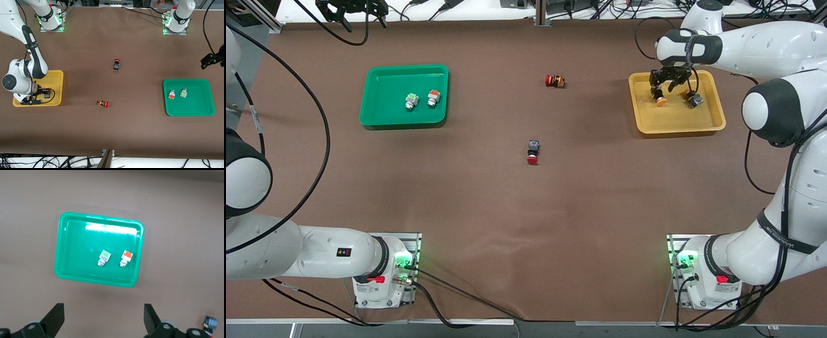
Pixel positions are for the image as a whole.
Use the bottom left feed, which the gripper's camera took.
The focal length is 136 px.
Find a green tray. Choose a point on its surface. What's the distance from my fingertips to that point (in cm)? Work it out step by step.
Where the fingertips would meet: at (104, 306), depth: about 16.4 cm
Green tray: at (77, 247), depth: about 55.6 cm
Forward = object depth - fingertip depth = 55.6 - 16.4 = 39.2 cm
Right of the fingertips: about -13.7 cm
Down from the fingertips: about -9.5 cm
Total distance = sqrt(forward^2 + right^2 + down^2) = sqrt(39.2^2 + (-13.7)^2 + (-9.5)^2) = 42.6 cm
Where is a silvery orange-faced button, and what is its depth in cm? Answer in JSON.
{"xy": [126, 257], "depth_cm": 52.6}
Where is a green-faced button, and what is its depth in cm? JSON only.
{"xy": [104, 257], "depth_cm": 52.8}
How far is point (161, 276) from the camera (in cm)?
55.9
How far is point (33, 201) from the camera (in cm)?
54.7
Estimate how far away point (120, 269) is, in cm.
55.8
